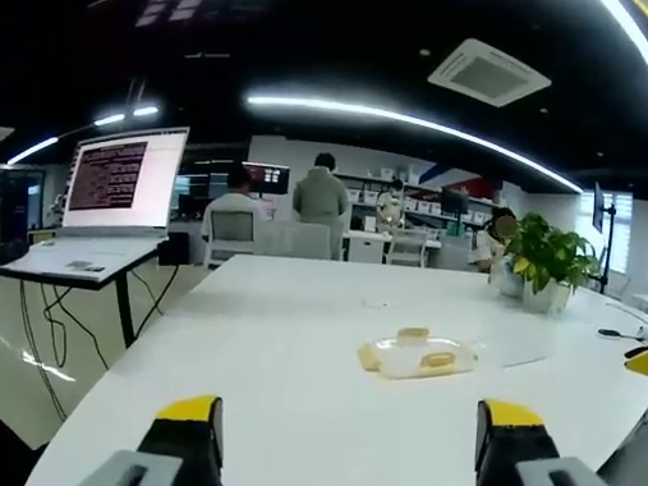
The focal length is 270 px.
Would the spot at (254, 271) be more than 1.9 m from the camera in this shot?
no

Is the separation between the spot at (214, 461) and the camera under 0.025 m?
no

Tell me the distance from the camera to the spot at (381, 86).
approximately 3.2 m

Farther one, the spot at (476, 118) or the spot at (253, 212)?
the spot at (476, 118)

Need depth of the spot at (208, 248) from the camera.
approximately 2.2 m

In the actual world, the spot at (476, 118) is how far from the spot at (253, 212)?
approximately 3.6 m

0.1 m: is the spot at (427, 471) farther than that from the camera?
yes

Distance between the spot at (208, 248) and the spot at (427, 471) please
approximately 2.3 m

